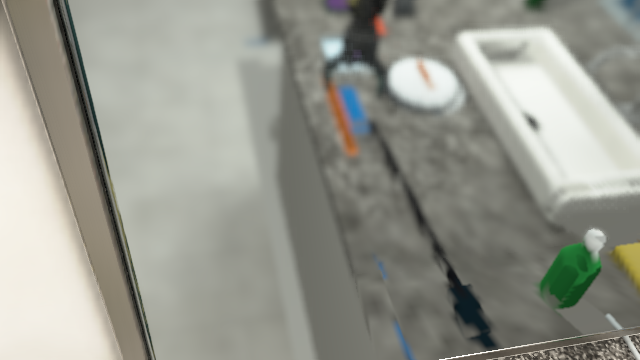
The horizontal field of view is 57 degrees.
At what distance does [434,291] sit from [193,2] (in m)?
0.497

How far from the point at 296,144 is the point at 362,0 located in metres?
0.141

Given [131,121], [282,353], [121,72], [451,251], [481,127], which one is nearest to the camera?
[121,72]

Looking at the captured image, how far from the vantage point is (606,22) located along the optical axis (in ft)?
1.589

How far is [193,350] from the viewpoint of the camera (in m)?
0.732

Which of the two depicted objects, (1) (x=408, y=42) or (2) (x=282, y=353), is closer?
(1) (x=408, y=42)

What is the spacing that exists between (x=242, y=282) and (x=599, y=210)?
42.0cm

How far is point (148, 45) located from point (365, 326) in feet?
1.643

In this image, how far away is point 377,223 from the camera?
0.620 m

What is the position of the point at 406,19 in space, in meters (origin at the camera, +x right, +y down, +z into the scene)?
(0.064, -0.119, 0.440)

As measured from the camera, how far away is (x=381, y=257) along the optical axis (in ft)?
2.193

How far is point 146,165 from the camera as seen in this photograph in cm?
49.2

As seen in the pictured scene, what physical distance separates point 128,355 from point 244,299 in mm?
162

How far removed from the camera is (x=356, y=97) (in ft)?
1.595

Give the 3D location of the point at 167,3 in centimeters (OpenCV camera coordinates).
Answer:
(-10.0, -11.6, 39.1)

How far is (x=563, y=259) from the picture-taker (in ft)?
2.501

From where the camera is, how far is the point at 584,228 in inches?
28.21

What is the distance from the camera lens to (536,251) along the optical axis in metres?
0.733

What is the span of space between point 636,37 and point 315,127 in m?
0.283

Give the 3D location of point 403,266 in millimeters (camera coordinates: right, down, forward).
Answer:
(97, 101, 692)

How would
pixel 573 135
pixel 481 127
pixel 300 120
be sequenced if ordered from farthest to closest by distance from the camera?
pixel 573 135 > pixel 481 127 > pixel 300 120

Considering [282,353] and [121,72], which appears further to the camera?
[282,353]
